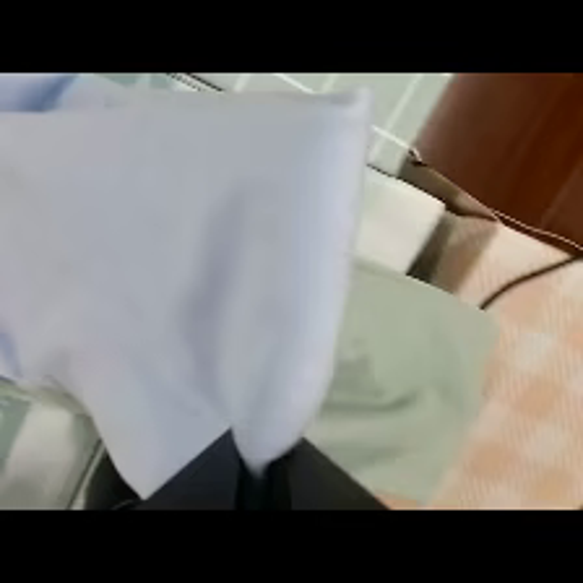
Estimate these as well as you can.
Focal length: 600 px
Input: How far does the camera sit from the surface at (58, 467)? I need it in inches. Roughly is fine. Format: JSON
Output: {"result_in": 18}
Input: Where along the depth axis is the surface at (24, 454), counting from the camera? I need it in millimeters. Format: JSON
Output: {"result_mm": 438}
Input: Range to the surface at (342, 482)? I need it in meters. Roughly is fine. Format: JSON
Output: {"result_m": 0.15}
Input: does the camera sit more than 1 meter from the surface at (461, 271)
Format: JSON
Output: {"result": false}
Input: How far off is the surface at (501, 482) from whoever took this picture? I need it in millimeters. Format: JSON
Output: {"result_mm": 565}
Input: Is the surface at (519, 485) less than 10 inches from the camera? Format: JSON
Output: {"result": false}
